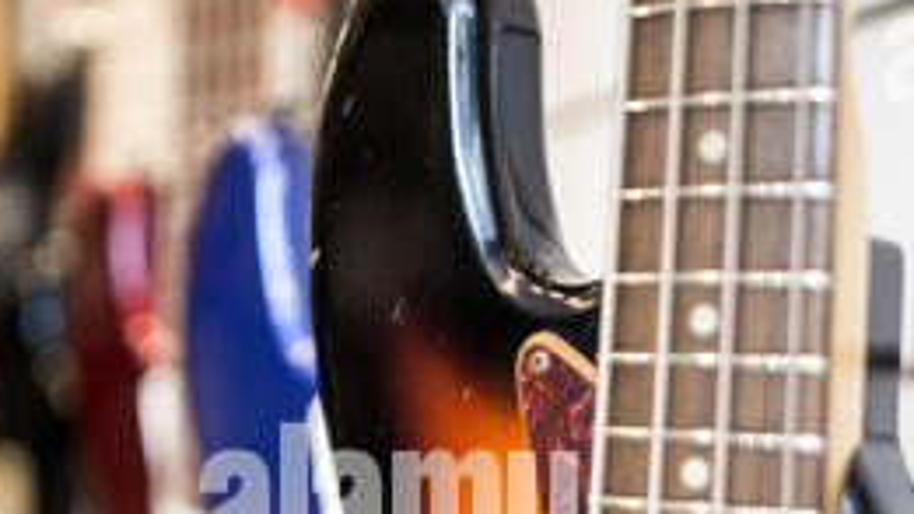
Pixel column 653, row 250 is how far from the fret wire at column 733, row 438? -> 0.06 m
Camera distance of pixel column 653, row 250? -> 0.72 m
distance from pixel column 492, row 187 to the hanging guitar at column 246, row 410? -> 0.23 m
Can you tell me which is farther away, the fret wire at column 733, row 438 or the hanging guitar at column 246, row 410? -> the hanging guitar
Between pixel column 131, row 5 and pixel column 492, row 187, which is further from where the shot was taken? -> pixel column 131, row 5
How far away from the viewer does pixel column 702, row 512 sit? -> 0.70 m
